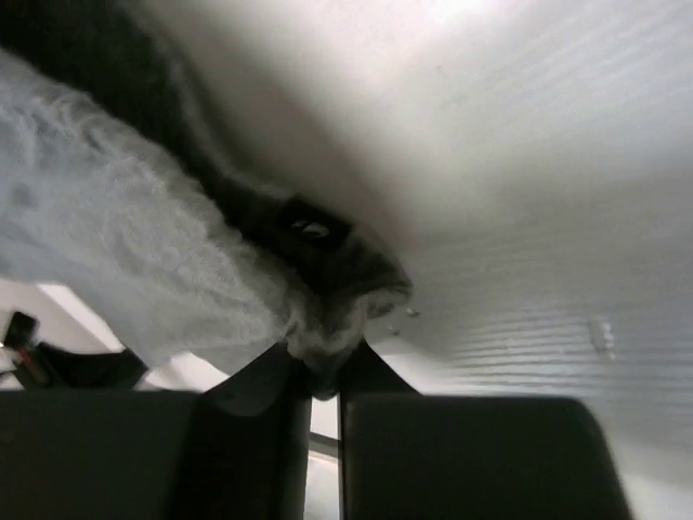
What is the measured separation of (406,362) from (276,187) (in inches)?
3.05

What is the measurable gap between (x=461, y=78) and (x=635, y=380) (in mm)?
79

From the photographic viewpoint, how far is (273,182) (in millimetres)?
120

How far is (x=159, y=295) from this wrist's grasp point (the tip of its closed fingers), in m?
0.081

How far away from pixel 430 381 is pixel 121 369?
393 mm

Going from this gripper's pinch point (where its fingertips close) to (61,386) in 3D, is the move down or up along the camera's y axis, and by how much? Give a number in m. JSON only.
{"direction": "down", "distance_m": 0.102}

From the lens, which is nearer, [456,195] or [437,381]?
[456,195]

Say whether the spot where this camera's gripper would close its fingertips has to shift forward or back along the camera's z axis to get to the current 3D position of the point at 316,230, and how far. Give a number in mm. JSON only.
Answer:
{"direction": "back", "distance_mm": 31}

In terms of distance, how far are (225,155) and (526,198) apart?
0.082m

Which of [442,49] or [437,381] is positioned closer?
[442,49]

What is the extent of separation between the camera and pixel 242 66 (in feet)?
0.316

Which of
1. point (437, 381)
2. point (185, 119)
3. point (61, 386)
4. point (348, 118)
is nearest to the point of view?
point (348, 118)

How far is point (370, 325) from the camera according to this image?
0.147 m

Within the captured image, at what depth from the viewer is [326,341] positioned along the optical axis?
110 mm

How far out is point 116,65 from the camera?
113mm

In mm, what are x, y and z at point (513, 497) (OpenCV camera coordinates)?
(11, 16, 29)

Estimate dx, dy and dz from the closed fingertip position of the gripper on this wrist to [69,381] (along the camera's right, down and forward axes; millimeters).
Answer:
(-275, 100, 276)

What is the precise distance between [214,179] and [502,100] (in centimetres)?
8.3

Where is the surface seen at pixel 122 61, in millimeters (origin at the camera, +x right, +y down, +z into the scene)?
(-59, -54, 111)

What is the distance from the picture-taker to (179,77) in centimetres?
10.7

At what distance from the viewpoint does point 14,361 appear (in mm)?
423

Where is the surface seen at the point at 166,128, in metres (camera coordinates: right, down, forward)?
(-0.051, -0.039, 0.118)

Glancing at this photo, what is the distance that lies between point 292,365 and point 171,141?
0.074m

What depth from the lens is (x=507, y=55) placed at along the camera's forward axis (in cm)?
6.4

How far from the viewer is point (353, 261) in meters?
0.119

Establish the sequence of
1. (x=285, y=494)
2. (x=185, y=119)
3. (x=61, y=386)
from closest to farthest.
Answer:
(x=285, y=494) → (x=185, y=119) → (x=61, y=386)

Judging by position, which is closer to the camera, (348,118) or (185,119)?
(348,118)
